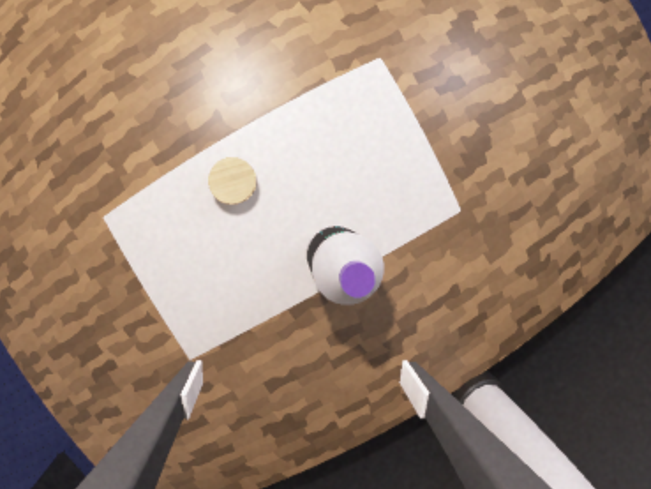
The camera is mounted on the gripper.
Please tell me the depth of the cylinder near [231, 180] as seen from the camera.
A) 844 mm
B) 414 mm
B) 414 mm

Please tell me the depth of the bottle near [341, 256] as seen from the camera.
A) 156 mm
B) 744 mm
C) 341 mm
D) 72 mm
C) 341 mm

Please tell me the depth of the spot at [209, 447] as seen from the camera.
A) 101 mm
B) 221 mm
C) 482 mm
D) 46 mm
C) 482 mm

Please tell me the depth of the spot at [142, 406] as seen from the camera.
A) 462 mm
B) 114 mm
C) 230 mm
A) 462 mm

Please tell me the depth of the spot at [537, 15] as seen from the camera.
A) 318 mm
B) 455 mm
B) 455 mm

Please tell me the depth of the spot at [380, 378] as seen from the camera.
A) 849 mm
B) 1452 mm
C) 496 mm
C) 496 mm

